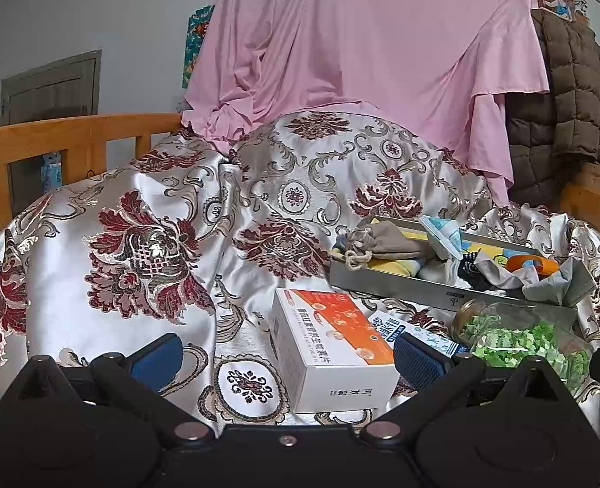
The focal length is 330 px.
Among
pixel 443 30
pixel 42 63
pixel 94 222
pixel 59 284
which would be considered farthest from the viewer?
pixel 42 63

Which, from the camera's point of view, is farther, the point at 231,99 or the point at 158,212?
the point at 231,99

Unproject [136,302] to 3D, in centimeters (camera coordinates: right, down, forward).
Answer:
(-12.8, 4.5, 23.2)

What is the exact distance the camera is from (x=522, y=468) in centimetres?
4.0

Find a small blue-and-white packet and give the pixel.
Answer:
(416,331)

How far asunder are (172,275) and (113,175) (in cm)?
20.0

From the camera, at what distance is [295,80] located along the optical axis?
1.052m

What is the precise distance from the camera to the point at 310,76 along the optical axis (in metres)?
1.053

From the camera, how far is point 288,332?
24.2 centimetres

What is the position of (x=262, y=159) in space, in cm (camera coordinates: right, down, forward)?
(-8.0, -18.0, 68.4)

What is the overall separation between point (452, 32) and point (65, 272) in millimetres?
1296

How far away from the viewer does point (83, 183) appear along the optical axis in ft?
1.426

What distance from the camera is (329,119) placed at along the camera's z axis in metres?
0.802

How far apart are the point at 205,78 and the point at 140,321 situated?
1095 mm

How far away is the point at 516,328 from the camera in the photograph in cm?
27.3

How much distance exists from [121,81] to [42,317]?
4.643ft

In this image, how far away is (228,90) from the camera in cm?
107.6

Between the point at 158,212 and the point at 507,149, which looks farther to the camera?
the point at 507,149

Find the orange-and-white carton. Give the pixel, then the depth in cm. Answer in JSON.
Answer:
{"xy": [330, 348], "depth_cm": 22.0}

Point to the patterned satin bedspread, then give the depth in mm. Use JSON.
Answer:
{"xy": [131, 262], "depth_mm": 255}
